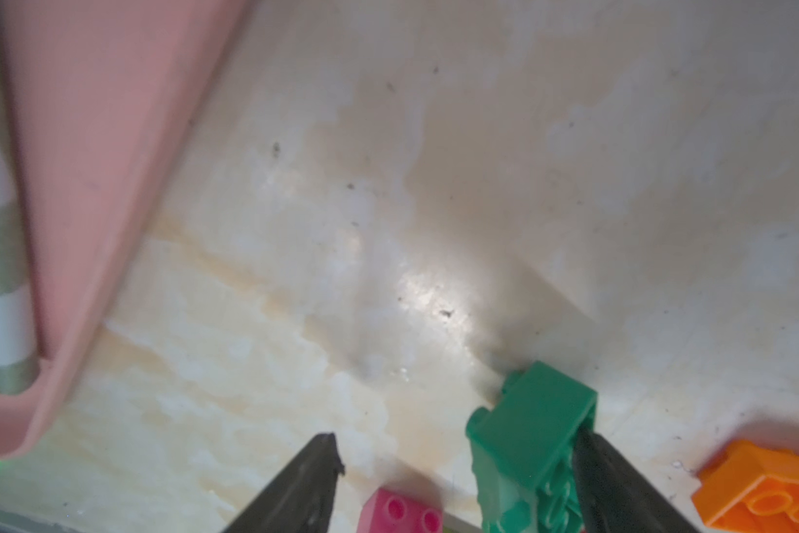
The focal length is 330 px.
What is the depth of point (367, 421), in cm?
11.7
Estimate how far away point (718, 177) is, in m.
0.072
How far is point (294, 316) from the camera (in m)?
0.096
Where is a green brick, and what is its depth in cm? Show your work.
Location: (522, 437)
Edges: (470, 442), (571, 454)
Size in the image = sqrt((571 - 470)^2 + (454 - 442)^2) = 102 px
True size: about 2.7 cm
Distance = focal length * true size / size in the image = 330 * 2.7 / 102 = 8.7 cm
